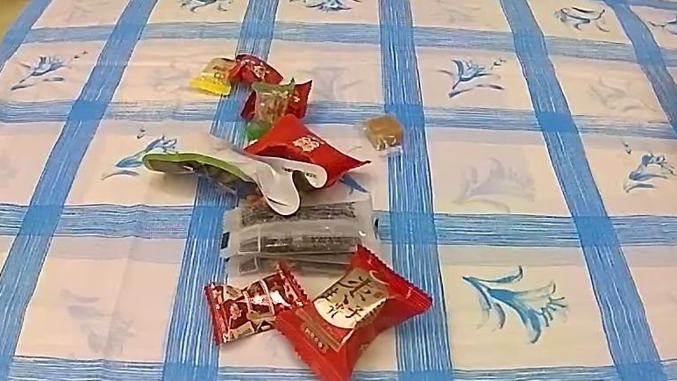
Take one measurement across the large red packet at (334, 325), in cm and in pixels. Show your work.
Physical size ~ 6.4 cm
Opposite edges: (302, 357), (393, 270)
Size in pixels = sqrt((393 - 302)**2 + (357 - 270)**2) = 126 px
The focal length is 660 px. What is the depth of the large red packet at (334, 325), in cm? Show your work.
Distance from the camera = focal length * physical size / size in pixels = 660 * 6.4 / 126 = 33.5 cm
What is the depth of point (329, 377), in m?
0.307
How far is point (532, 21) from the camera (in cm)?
58.6
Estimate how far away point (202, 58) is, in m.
0.490
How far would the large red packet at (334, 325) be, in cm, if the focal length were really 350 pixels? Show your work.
Distance from the camera = focal length * physical size / size in pixels = 350 * 6.4 / 126 = 17.8 cm
